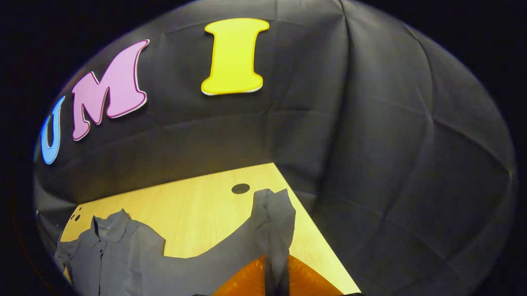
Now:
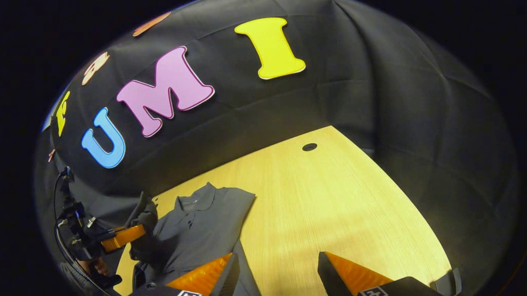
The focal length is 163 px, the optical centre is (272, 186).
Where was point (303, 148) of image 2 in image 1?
[233, 188]
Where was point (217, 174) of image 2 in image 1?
[136, 199]
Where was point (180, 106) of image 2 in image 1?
[109, 111]
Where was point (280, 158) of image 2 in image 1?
[199, 196]
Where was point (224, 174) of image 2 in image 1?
[142, 201]
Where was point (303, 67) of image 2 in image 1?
[258, 86]
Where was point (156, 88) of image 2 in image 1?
[98, 86]
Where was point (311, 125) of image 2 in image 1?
[250, 158]
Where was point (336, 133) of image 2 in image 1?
[275, 174]
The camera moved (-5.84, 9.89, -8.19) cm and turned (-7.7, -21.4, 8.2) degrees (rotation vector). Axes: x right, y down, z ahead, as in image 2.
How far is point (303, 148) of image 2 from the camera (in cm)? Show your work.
Match in image 1: (233, 188)
Lens distortion: too large to triangulate
Estimated depth ≈ 55.3 cm
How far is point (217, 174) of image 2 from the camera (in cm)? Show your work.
Match in image 1: (136, 199)
Lens distortion: too large to triangulate
Estimated depth ≈ 65.5 cm
